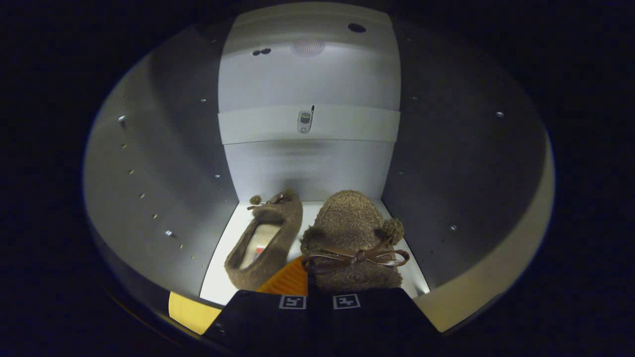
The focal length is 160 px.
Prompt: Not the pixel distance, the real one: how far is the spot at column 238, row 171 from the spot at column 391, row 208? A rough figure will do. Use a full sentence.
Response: The spot at column 238, row 171 and the spot at column 391, row 208 sit about 331 millimetres from each other.

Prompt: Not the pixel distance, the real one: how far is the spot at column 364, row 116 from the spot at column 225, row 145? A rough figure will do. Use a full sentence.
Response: The spot at column 364, row 116 and the spot at column 225, row 145 sit about 269 millimetres from each other.

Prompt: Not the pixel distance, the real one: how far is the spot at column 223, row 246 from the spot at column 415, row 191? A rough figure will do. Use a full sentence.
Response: The spot at column 223, row 246 and the spot at column 415, row 191 sit about 346 millimetres from each other.

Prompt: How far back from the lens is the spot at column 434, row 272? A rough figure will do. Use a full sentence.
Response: The camera sees the spot at column 434, row 272 at a depth of 156 millimetres.

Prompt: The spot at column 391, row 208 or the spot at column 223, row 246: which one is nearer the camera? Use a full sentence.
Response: Of the spot at column 391, row 208 and the spot at column 223, row 246, the shallower in depth is the spot at column 223, row 246.

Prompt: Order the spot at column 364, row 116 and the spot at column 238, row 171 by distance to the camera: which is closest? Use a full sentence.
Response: Of the two, the spot at column 364, row 116 and the spot at column 238, row 171, the one nearest the camera is the spot at column 364, row 116.

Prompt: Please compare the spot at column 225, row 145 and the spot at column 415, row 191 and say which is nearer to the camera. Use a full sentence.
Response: Comparing the spot at column 225, row 145 with the spot at column 415, row 191, the nearer to the camera is the spot at column 415, row 191.

